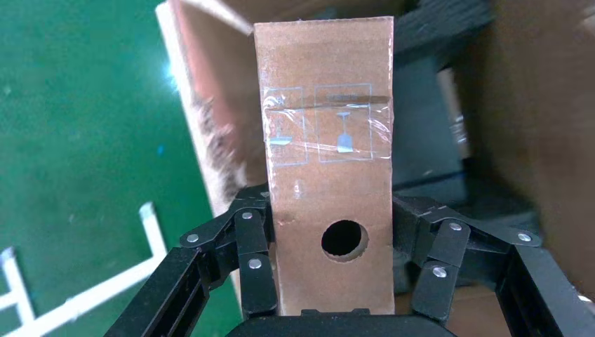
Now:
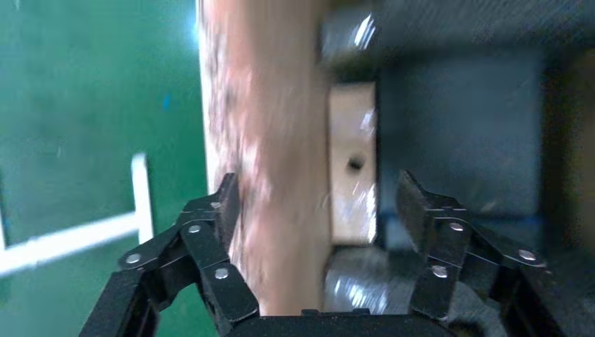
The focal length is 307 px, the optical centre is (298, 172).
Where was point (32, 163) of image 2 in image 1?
[66, 223]
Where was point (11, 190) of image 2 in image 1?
[53, 251]
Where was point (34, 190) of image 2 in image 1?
[72, 246]
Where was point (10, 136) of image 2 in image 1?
[44, 206]
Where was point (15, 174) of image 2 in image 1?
[54, 236]
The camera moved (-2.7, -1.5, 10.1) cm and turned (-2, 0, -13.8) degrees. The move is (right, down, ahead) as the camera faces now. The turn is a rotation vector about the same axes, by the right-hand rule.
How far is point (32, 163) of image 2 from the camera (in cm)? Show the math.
Same point in image 1: (66, 223)
Lens distortion: small
With the camera's turn undone = (66, 223) rotated by (2, 0, 13.8) degrees = (62, 156)
Disparity in x = 62 − 32 = 30 px
Pixels from centre = 62 − 298 = -236 px
Depth = (focal length × move right − pixels from centre × move ahead) / disparity = (307 × (-2.7) − (-236) × 10.1) / 30 = (-828.9 − (-2383.6)) / 30 = 1554.7 / 30 = 51.8 cm
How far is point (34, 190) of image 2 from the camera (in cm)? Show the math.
Same point in image 1: (72, 246)
Lens distortion: small
With the camera's turn undone = (72, 246) rotated by (2, 0, 13.8) degrees = (63, 179)
Disparity in x = 63 − 34 = 29 px
Pixels from centre = 63 − 298 = -235 px
Depth = (focal length × move right − pixels from centre × move ahead) / disparity = (307 × (-2.7) − (-235) × 10.1) / 29 = (-828.9 − (-2373.5)) / 29 = 1544.6 / 29 = 53.3 cm
